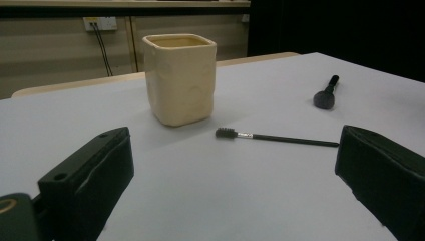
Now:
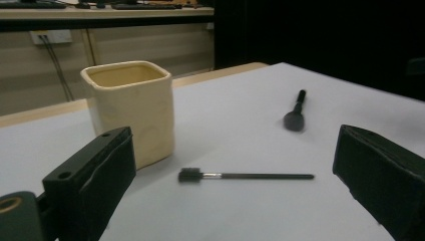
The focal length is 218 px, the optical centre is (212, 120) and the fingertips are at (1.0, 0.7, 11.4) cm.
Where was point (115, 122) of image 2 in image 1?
[169, 78]
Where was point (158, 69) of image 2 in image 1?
[205, 40]
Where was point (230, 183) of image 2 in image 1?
[260, 143]
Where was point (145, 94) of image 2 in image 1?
[195, 57]
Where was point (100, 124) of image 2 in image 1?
[156, 80]
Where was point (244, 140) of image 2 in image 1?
[275, 111]
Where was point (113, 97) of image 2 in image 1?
[170, 57]
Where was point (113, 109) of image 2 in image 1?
[168, 67]
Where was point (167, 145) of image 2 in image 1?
[207, 107]
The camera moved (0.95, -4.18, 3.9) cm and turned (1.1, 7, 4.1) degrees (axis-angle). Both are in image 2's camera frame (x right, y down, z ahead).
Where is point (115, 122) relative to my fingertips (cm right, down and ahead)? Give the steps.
Match in image 1: (169, 78)
Lens distortion: small
Without the rotation = (169, 78) rotated by (-1.1, -7, -4.1) degrees = (138, 85)
Parallax in y = 85 - 122 = -37 px
Pixels from centre = 85 - 120 = -35 px
Depth = (focal length * move down - pixels from centre * move ahead) / parallax = (218 * (-4.18) - (-35) * 3.9) / (-37) = (-911.24 - (-136.5)) / (-37) = -774.74 / (-37) = 20.9 cm
Right of the camera = (x - centre x) * depth / focal length = (115 - 212) * 20.9 / 218 = -9.3 cm
Down from the camera = (y - centre y) * depth / focal length = (122 - 120) * 20.9 / 218 = 0.2 cm
Offset = (right, down, depth) - fingertips = (-9.3, 0.2, 20.9) - (1.0, 0.7, 11.4) = (-10.3, -0.5, 9.5) cm
Between the fingers? no
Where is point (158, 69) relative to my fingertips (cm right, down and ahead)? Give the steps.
Match in image 1: (205, 40)
Lens distortion: small
Without the rotation = (205, 40) rotated by (-1.1, -7, -4.1) degrees = (173, 45)
Parallax in y = 45 - 69 = -24 px
Pixels from centre = 45 - 120 = -75 px
Depth = (focal length * move down - pixels from centre * move ahead) / parallax = (218 * (-4.18) - (-75) * 3.9) / (-24) = (-911.24 - (-292.5)) / (-24) = -618.74 / (-24) = 25.8 cm
Right of the camera = (x - centre x) * depth / focal length = (158 - 212) * 25.8 / 218 = -6.4 cm
Down from the camera = (y - centre y) * depth / focal length = (69 - 120) * 25.8 / 218 = -6.0 cm
Offset = (right, down, depth) - fingertips = (-6.4, -6.0, 25.8) - (1.0, 0.7, 11.4) = (-7.4, -6.7, 14.4) cm
Between the fingers? no
